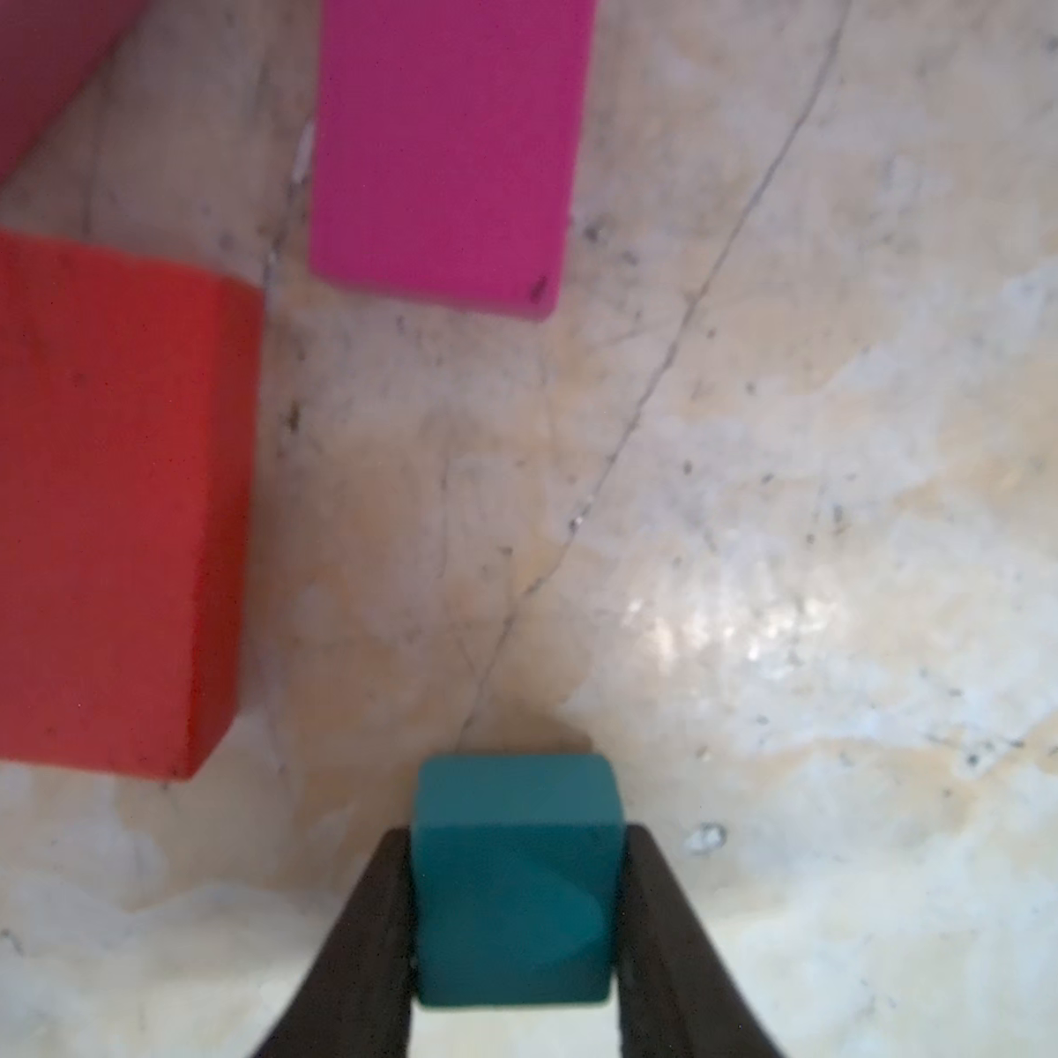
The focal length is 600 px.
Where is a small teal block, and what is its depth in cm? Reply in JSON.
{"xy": [517, 839], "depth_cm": 8.1}
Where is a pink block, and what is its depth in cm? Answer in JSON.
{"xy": [452, 82], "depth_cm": 6.3}
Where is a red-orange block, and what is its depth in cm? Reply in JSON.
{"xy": [100, 346], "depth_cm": 6.6}
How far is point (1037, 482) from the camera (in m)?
0.093
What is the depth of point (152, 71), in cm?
7.3
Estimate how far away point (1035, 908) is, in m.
0.112
